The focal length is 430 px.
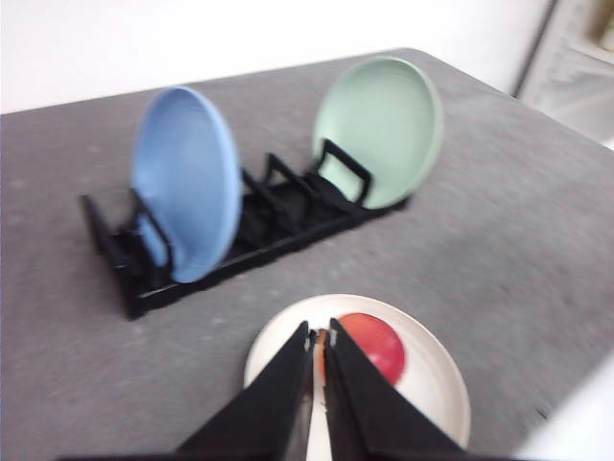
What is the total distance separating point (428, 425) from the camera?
7.5 cm

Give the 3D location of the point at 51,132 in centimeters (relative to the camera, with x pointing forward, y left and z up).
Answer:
(67.0, 41.0, 14.9)

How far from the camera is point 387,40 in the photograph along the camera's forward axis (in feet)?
3.74

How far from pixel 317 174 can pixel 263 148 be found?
0.13 m

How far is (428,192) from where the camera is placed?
0.69 m

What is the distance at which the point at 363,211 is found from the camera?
59.3 cm

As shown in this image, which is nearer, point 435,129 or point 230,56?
point 435,129

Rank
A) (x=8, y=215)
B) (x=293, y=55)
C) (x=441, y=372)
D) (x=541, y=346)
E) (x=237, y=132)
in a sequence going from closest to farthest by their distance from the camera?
(x=441, y=372)
(x=541, y=346)
(x=8, y=215)
(x=237, y=132)
(x=293, y=55)

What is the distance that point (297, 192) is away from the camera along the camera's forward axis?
620 millimetres

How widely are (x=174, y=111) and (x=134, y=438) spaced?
1.048 ft

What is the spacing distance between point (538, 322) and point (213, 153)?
0.42 metres

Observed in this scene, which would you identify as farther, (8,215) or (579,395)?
(8,215)

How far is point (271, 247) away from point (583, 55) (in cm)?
156.2

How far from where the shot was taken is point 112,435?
36.8 centimetres

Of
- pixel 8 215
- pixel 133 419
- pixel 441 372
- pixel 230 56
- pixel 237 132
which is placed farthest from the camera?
pixel 230 56

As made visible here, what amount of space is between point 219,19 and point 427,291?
2.099ft

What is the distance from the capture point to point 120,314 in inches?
17.86

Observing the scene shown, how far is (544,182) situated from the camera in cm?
75.0

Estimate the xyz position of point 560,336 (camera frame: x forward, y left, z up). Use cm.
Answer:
(50.7, -27.9, -12.4)

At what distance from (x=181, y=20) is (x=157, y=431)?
0.69 metres

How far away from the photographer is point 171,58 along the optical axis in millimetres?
808

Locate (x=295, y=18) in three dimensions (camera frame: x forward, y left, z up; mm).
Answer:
(929, 50, 448)

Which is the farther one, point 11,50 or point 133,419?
point 11,50
